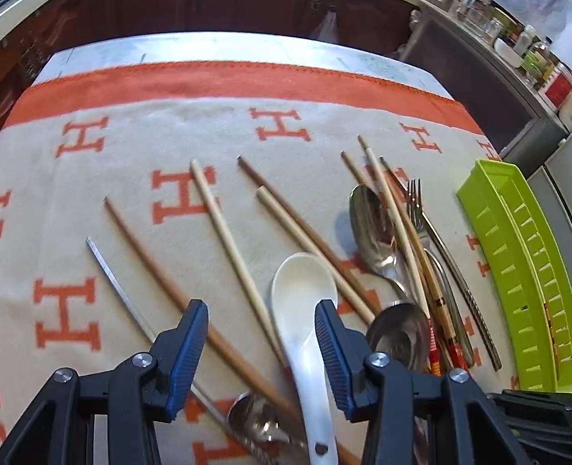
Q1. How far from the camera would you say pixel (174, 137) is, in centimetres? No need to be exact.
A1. ~20 cm

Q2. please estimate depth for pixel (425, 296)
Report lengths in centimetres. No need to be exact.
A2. ~19 cm

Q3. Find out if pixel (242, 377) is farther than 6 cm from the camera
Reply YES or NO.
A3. YES

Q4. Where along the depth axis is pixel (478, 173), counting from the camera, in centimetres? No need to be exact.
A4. ~22 cm

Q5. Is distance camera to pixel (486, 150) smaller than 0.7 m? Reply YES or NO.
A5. YES

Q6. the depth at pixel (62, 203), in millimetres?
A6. ~150 mm

